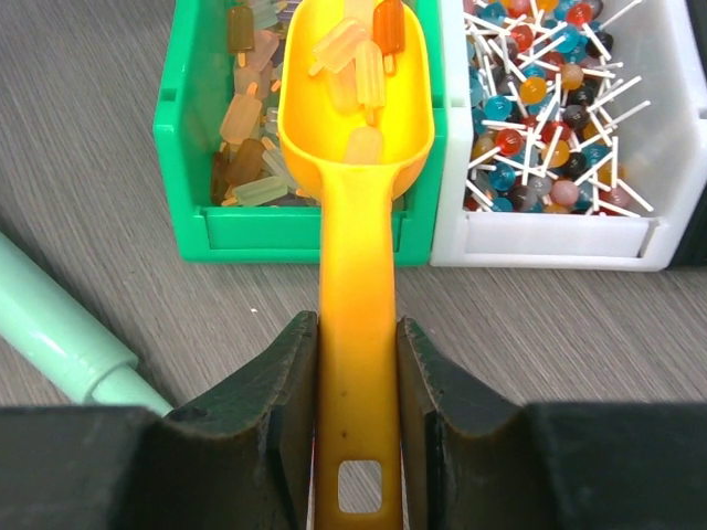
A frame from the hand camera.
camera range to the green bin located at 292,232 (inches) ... 9.0
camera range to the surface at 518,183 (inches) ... 10.1
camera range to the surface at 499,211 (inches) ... 9.7
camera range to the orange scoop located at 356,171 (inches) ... 6.3
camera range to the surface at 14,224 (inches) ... 10.5
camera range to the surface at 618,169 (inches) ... 10.0
